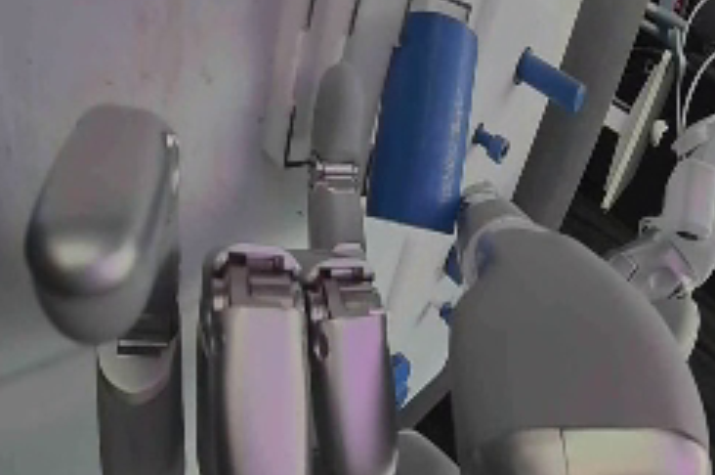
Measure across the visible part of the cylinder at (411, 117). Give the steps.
True size ≈ 2.9 cm
Opposite edges: (382, 114), (466, 125)
Size in the image = √((466 − 382)² + (125 − 114)²) = 85 px
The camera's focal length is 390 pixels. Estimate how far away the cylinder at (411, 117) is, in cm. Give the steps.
Distance = focal length × true size / size in the image = 390 × 2.9 / 85 = 13.3 cm
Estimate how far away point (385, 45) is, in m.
0.129
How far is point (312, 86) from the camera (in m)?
0.120
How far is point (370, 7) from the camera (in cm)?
12.0
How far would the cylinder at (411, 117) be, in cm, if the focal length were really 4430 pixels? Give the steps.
Distance = focal length × true size / size in the image = 4430 × 2.9 / 85 = 151.1 cm
